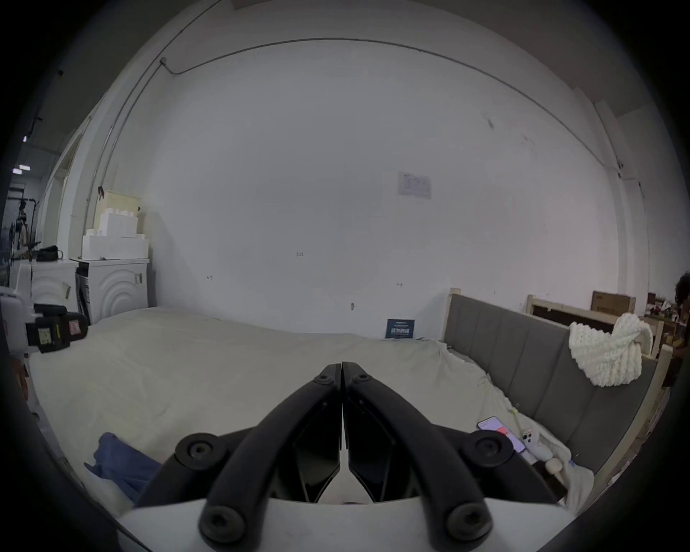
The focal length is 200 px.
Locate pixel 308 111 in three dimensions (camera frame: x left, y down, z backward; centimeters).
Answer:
(26.4, -116.9, -111.8)

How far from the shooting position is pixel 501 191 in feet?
3.803

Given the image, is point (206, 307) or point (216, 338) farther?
point (206, 307)

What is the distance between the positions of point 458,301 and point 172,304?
1.981m

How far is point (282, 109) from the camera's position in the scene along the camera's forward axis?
111.3cm

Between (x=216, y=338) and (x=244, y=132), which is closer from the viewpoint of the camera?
(x=216, y=338)

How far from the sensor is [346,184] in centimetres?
116.4

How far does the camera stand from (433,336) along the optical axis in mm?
1220

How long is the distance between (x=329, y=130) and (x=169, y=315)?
159.0cm

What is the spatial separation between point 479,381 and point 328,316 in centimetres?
87.8

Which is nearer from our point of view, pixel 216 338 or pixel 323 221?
pixel 216 338

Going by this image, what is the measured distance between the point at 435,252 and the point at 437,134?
2.873 feet

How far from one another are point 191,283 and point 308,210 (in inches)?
39.02

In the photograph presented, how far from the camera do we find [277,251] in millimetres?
1187

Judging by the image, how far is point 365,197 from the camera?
117.0 centimetres

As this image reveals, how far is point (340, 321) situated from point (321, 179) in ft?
2.872

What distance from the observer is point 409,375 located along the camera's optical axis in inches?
28.01

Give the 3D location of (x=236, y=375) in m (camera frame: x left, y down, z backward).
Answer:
(0.382, 0.346, -0.595)

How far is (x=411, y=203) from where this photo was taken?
1.173 metres

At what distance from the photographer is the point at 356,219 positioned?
3.866ft

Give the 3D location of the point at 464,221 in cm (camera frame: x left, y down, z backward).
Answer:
(-78.8, -36.9, -117.9)
